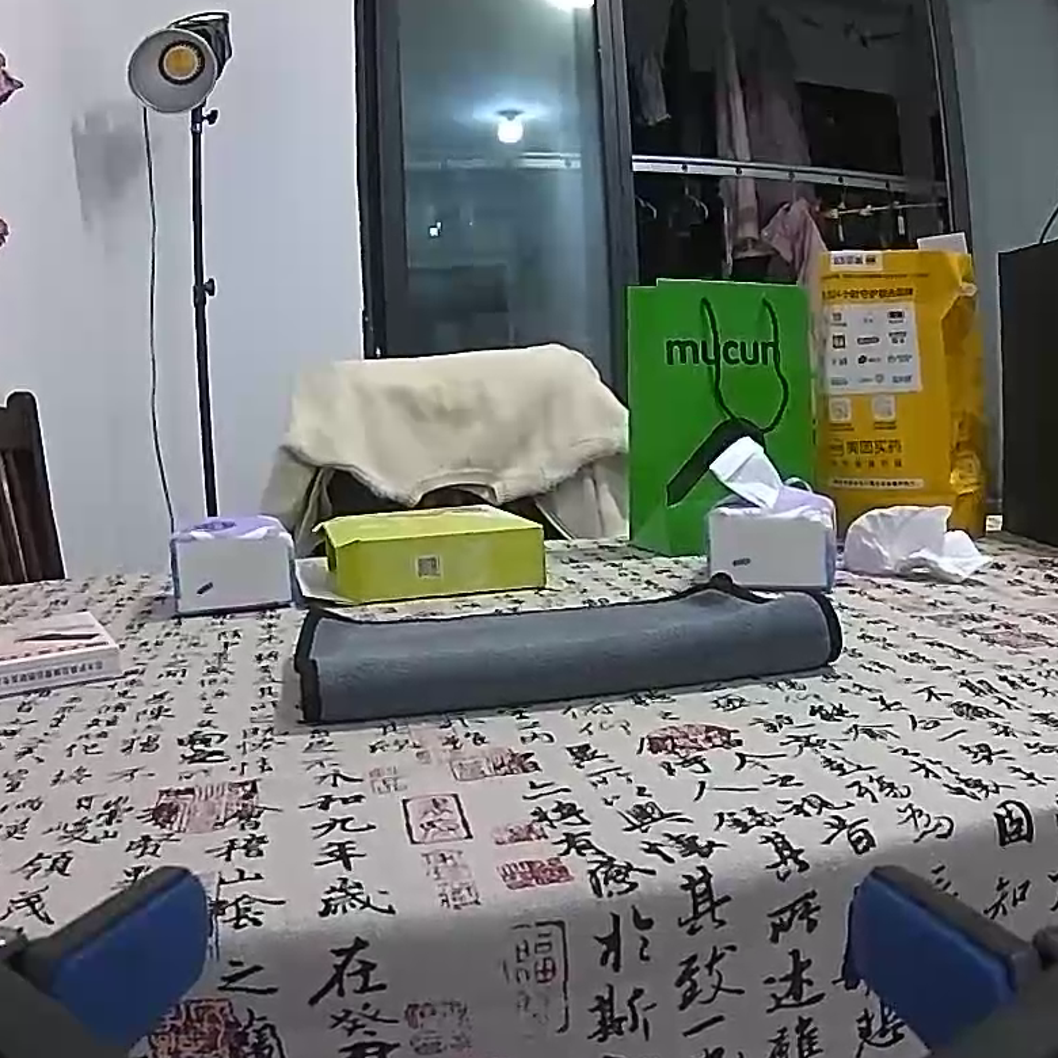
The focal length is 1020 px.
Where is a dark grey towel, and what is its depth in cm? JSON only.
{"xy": [560, 651], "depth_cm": 52.6}
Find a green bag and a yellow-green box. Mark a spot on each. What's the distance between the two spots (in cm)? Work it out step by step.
Green bag: pixel (723, 407), depth ≈ 97.5 cm
Yellow-green box: pixel (432, 554), depth ≈ 81.6 cm
Difference across the image ≈ 31.3 cm
Depth difference = 97.5 - 81.6 = 15.9 cm
Distance = √(difference across the image² + depth difference²) = √(31.3² + 15.9²) = 35.1 cm
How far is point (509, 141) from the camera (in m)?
2.378
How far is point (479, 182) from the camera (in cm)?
239.3
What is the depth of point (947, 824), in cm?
35.2
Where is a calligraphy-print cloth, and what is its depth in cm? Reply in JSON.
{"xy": [540, 875], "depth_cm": 33.3}
